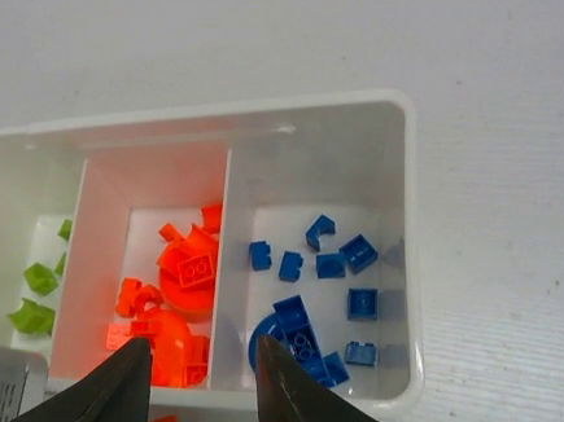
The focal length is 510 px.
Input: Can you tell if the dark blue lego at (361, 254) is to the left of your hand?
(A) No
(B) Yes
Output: (A)
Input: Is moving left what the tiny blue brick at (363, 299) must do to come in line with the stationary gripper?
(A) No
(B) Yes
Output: (B)
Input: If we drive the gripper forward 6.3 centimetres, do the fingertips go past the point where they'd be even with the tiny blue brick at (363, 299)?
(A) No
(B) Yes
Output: (A)
